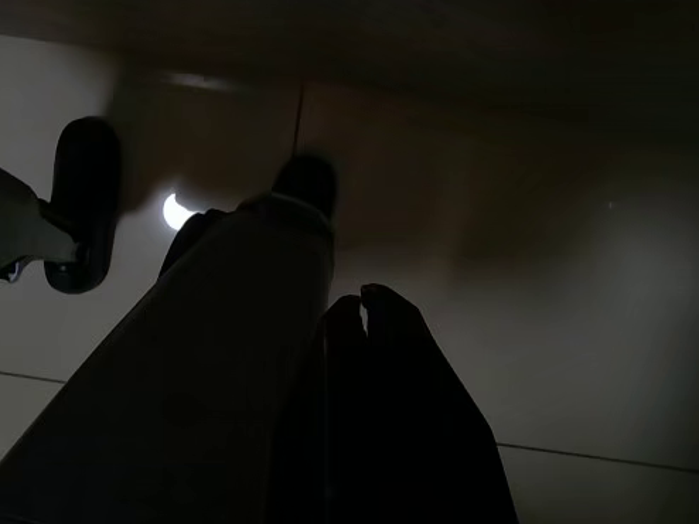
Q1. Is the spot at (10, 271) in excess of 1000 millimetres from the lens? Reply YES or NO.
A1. NO

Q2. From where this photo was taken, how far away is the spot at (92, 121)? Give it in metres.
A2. about 0.570 metres

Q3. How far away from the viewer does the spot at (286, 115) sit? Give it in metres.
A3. about 0.580 metres

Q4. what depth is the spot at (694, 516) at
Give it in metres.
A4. about 0.715 metres

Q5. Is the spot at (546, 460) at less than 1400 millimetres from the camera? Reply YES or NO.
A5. YES

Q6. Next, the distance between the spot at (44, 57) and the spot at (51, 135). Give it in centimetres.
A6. about 8.0 centimetres

